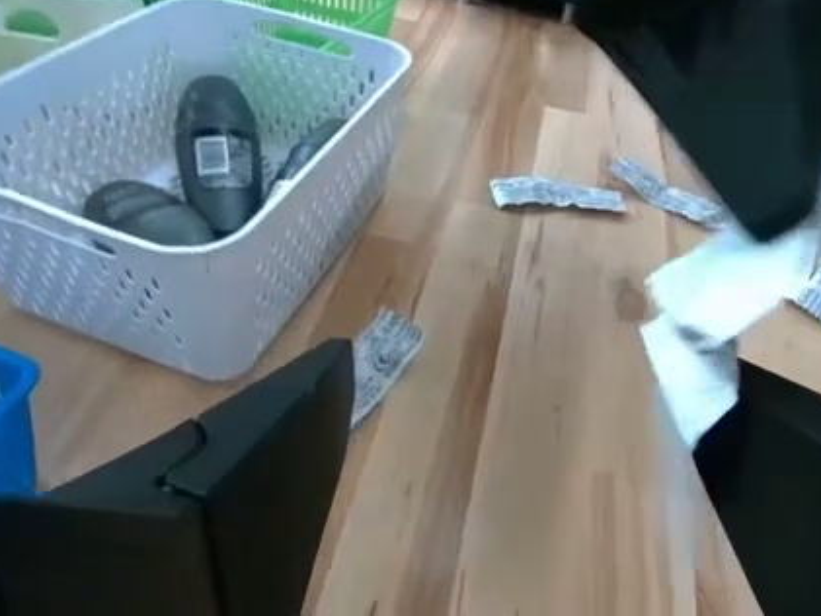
Fingertips to the white basket seen at (127, 170), what's the distance?
1. 1087 mm
2. 589 mm
3. 319 mm
4. 2006 mm
3

